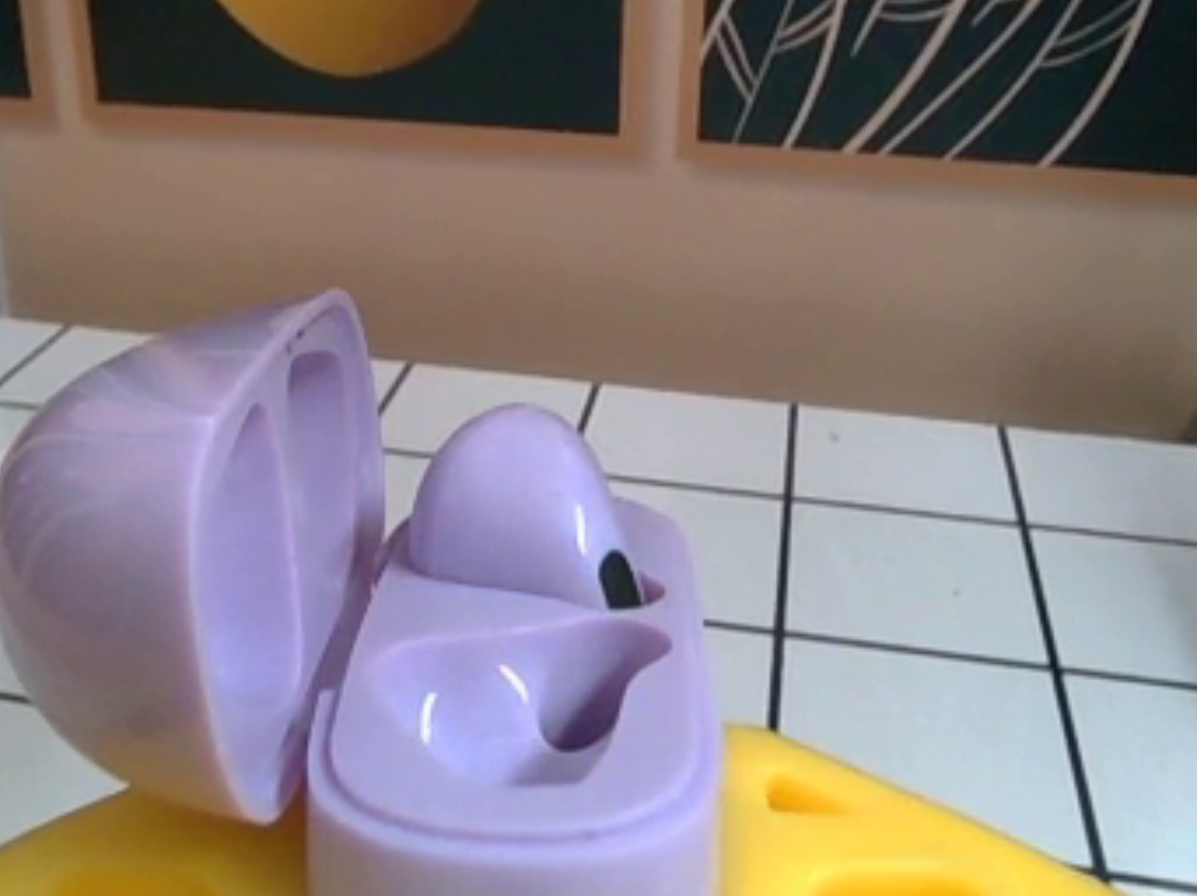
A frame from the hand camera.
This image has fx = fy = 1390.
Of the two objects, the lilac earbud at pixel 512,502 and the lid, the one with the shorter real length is the lilac earbud.
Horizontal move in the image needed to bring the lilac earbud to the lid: left.
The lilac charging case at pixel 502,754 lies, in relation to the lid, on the right side of it in the image.
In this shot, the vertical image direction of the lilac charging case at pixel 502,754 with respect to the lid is down.
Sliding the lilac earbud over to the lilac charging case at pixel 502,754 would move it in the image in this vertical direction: down.
